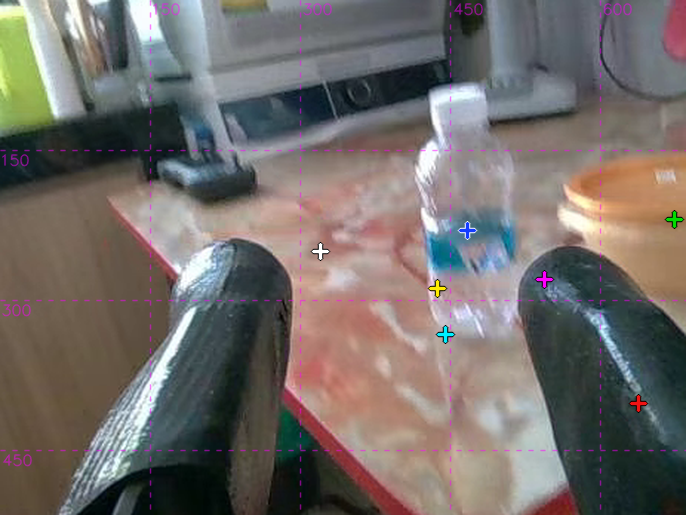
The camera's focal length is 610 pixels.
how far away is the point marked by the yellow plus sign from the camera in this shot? 0.33 m.
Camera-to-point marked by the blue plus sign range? 0.31 m.
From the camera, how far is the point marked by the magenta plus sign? 0.09 m.
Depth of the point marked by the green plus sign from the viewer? 0.29 m.
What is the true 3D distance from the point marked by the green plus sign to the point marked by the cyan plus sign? 0.13 m.
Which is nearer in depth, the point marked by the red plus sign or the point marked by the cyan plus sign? The point marked by the red plus sign.
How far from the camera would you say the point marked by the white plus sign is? 0.50 m.
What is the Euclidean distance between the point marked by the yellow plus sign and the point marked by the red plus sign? 0.26 m.
